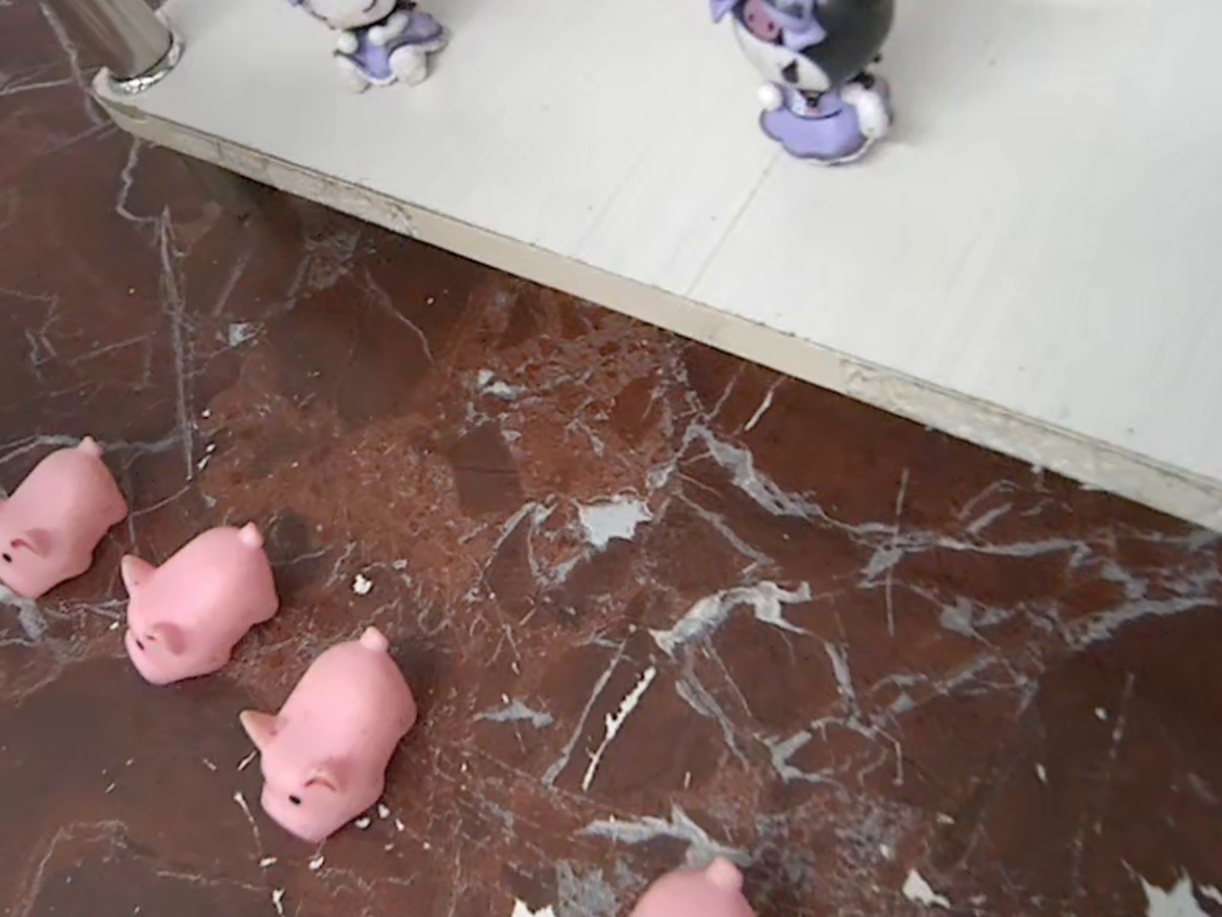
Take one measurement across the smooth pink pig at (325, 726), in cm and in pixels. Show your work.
Real span ≈ 3.4 cm
Edges: (296, 685), (378, 798)
Span in pixels = sqrt((378 - 296)^2 + (798 - 685)^2) = 140 px
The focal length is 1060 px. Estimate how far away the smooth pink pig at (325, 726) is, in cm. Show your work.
Depth = focal length * real span / span in pixels = 1060 * 3.4 / 140 = 25.7 cm
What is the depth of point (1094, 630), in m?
0.248
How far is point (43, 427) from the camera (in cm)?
39.8
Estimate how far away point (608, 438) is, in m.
0.319
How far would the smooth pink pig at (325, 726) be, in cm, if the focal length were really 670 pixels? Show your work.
Depth = focal length * real span / span in pixels = 670 * 3.4 / 140 = 16.3 cm
